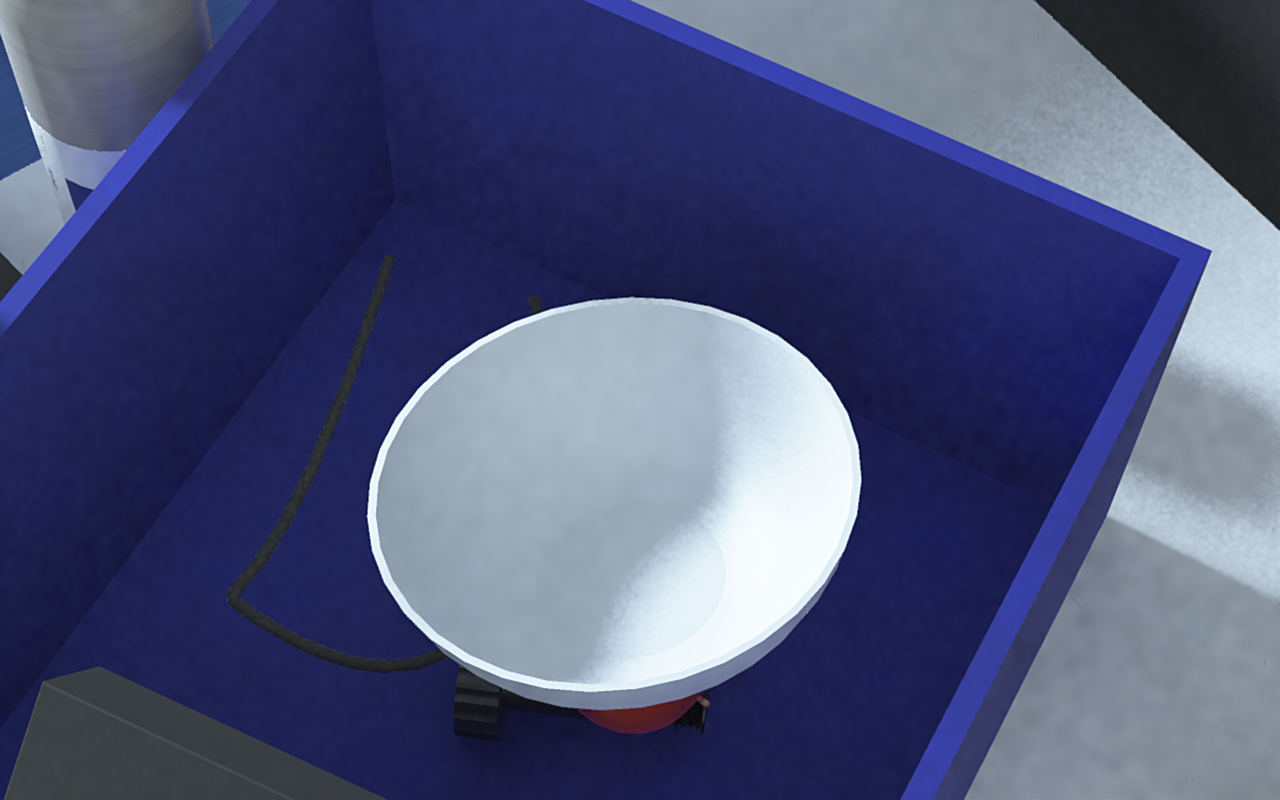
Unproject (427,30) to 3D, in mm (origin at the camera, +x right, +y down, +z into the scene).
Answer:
(-96, -168, 1054)

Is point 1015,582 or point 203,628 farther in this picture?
point 203,628

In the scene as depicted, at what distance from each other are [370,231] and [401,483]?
11.95 inches

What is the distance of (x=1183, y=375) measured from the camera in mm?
1146

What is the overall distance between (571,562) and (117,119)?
0.912 feet

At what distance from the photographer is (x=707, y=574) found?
0.917m

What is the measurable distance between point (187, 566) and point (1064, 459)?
0.408 metres

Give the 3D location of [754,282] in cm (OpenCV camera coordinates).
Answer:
(5.3, -5.5, 108.1)

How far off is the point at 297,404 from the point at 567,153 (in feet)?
0.600

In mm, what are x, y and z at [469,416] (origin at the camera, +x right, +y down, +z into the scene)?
(-68, 7, 930)

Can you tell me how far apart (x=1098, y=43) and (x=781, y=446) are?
1.728ft

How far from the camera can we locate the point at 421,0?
1.038m

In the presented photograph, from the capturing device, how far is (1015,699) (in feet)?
3.460

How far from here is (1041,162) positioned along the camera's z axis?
121.2 cm

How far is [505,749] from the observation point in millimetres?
1035

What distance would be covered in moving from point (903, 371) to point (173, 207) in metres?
0.341

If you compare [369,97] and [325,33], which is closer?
[325,33]

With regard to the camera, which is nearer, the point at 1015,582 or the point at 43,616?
the point at 1015,582

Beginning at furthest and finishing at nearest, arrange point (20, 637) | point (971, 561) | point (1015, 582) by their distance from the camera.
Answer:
1. point (971, 561)
2. point (20, 637)
3. point (1015, 582)

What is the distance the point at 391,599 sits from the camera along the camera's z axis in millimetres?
1072

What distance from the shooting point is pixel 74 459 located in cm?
98.7

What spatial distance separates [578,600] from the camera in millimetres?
916

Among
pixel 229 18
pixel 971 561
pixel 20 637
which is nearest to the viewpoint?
pixel 20 637
